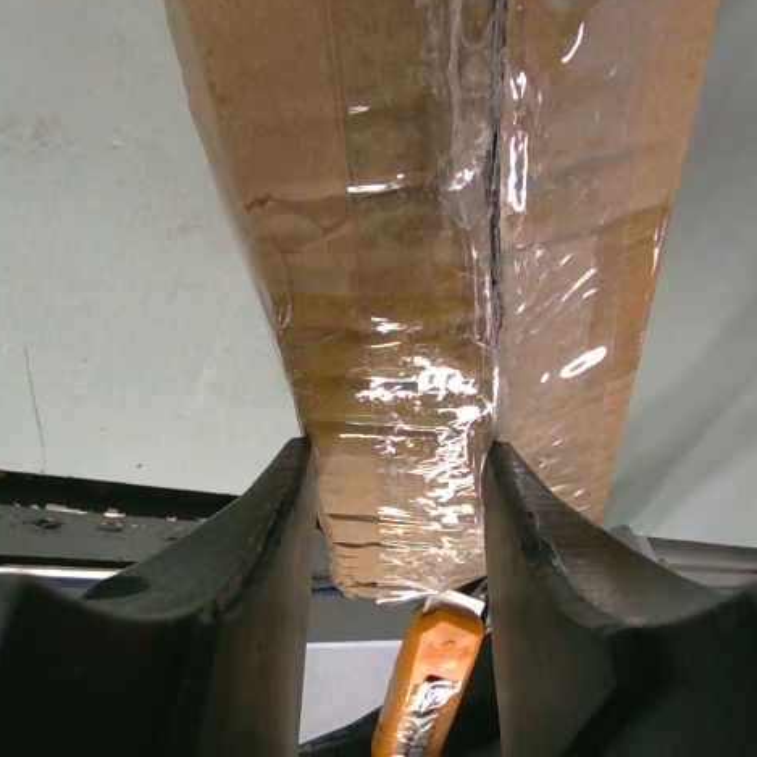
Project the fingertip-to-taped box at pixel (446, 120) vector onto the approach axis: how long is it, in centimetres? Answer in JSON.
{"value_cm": 1.0}
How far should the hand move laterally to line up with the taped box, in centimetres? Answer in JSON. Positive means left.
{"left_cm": -0.7}
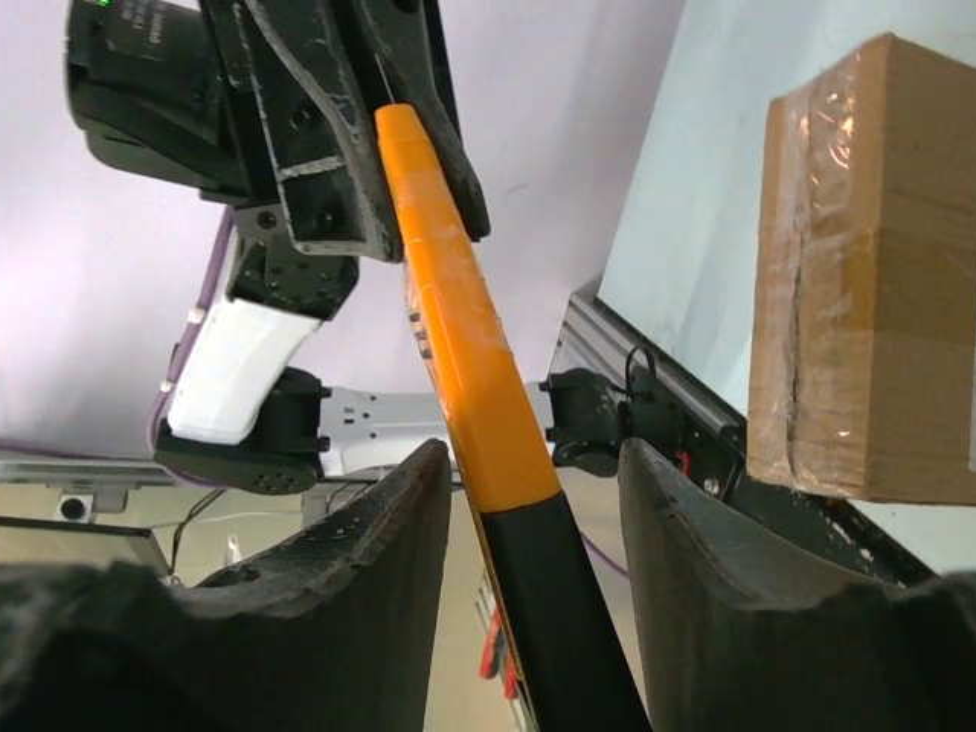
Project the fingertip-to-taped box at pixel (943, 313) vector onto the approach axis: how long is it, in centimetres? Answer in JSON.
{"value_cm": 11.4}
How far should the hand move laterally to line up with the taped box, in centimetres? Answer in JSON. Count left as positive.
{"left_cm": -17.5}
